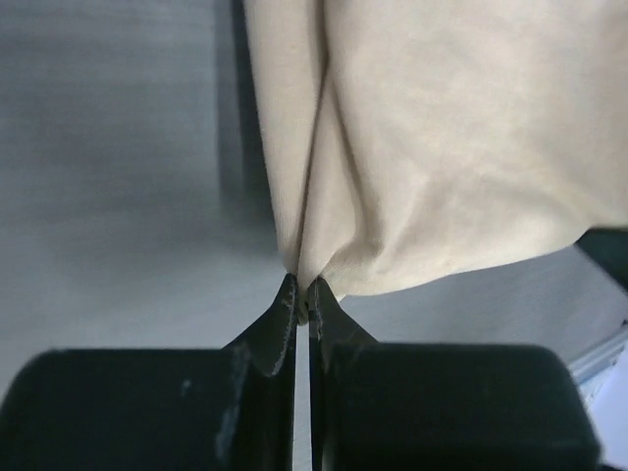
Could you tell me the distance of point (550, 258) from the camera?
323 mm

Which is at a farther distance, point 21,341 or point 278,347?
point 21,341

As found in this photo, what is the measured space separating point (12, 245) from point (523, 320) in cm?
37.6

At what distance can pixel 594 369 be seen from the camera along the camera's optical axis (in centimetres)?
55.4

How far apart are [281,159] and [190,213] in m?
0.039

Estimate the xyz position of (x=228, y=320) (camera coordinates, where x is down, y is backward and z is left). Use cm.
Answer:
(3.8, -17.6, 4.0)

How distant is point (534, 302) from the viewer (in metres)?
0.345

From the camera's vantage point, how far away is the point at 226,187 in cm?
14.7

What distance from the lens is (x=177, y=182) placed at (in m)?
0.137

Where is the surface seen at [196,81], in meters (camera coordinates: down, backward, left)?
(-0.051, -0.126, 0.039)

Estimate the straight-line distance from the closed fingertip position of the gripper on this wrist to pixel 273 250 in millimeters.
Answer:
30

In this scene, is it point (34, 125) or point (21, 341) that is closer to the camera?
point (34, 125)

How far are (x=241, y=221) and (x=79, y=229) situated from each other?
0.057 metres

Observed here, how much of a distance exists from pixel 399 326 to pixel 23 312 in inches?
7.83

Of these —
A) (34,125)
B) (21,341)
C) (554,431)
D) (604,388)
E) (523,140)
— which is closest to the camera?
(554,431)

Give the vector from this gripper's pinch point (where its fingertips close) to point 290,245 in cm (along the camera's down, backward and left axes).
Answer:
(-1.5, 0.0, 0.6)

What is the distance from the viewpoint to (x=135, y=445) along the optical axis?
0.029 metres

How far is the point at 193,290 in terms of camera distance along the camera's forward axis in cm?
16.0

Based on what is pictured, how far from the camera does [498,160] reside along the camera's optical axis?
20.2 centimetres

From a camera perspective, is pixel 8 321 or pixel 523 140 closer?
pixel 8 321

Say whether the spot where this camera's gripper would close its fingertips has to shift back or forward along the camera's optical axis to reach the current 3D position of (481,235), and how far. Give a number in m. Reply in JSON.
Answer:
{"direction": "forward", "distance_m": 0.046}

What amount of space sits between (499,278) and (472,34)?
0.611 ft

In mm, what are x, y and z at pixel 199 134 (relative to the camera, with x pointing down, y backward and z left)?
(-36, -134, 40)

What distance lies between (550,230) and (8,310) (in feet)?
0.825

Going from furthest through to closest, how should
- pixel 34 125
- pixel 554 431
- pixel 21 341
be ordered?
pixel 21 341
pixel 34 125
pixel 554 431

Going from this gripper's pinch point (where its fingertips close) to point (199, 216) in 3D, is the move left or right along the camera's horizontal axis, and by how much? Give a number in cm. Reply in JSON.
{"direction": "left", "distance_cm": 4.1}

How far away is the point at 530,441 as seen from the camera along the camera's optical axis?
30 mm
